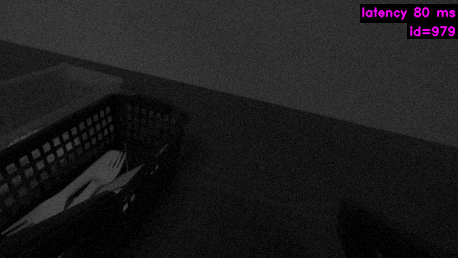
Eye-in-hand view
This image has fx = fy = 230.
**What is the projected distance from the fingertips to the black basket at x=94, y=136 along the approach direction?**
212 mm

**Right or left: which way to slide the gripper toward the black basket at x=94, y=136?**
left

